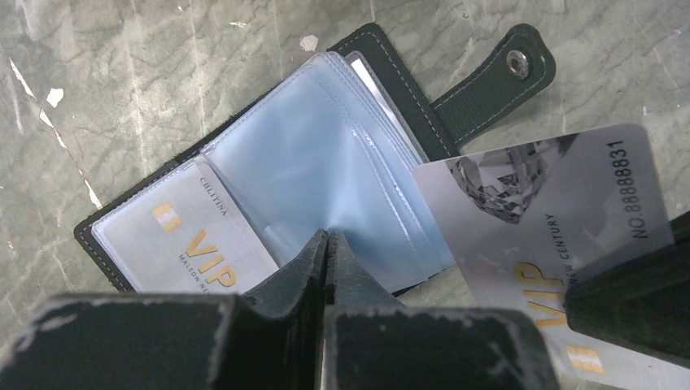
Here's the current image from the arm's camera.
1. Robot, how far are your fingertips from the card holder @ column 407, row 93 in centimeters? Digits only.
6.8
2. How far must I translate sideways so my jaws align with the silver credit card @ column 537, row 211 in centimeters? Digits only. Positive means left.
-5.4
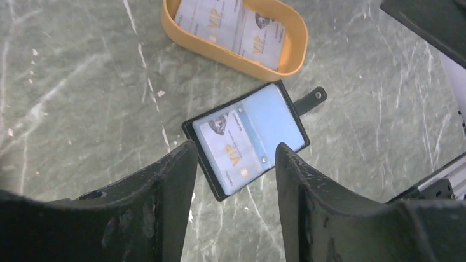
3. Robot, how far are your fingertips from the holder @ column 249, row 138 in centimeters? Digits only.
20.2
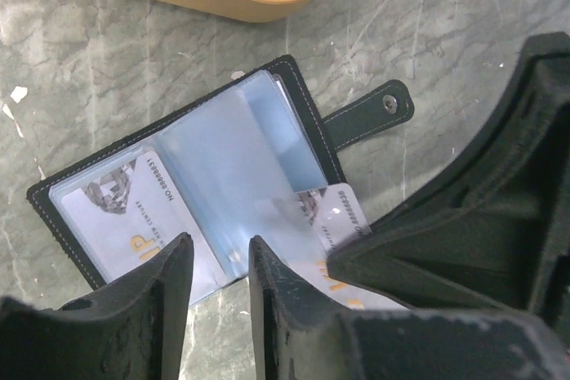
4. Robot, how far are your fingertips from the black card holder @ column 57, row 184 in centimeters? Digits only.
9.4
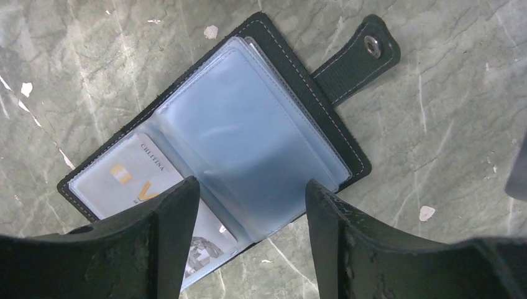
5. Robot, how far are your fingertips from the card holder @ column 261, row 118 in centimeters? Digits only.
3.6
